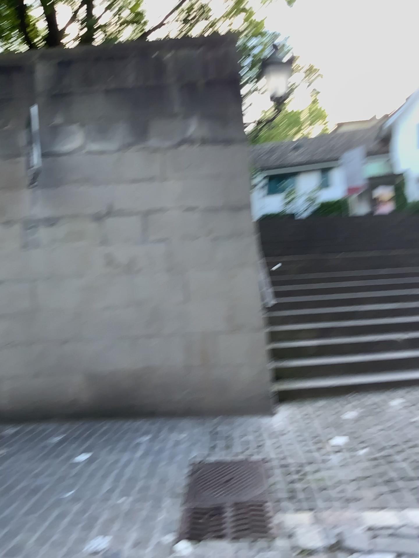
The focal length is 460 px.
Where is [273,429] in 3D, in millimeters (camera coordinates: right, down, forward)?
(522, 1275, 3771)

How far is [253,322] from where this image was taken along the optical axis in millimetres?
4172

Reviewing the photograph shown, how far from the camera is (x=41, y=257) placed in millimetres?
4281

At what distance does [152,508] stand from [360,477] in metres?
1.29

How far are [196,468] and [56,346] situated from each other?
6.00 ft

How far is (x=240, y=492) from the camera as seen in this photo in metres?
2.79

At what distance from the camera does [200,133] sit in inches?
167

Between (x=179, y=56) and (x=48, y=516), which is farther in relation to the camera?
(x=179, y=56)

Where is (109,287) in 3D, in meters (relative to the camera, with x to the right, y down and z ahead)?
(-0.91, 0.14, 4.25)

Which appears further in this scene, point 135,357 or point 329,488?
point 135,357

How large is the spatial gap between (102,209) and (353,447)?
2.89m

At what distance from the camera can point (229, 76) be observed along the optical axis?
427 cm

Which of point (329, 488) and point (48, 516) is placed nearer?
point (48, 516)

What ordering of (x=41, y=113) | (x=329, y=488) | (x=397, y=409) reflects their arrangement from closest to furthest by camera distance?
(x=329, y=488) → (x=397, y=409) → (x=41, y=113)

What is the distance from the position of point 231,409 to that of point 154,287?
4.26ft

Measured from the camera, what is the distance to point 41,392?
423cm

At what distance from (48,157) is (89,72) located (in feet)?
2.91

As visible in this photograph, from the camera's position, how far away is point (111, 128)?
14.1 ft

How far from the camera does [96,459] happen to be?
334 cm

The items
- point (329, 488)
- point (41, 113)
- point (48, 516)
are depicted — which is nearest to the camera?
point (48, 516)

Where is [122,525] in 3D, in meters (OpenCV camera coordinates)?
(-0.46, 1.36, 2.49)

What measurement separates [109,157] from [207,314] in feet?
5.61

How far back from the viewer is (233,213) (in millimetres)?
4219
